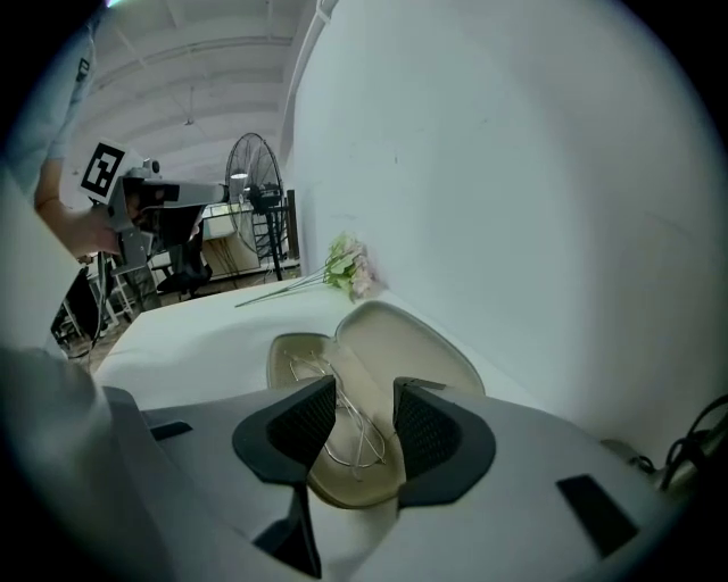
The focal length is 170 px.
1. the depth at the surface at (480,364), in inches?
approx. 6.9 inches
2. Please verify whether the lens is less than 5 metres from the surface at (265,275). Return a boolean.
true
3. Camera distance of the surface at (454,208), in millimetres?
approx. 187 millimetres
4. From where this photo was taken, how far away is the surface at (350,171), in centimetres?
approx. 40.4 centimetres
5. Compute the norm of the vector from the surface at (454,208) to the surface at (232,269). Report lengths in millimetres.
approx. 2989 millimetres
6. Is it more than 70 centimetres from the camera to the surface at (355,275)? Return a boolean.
false
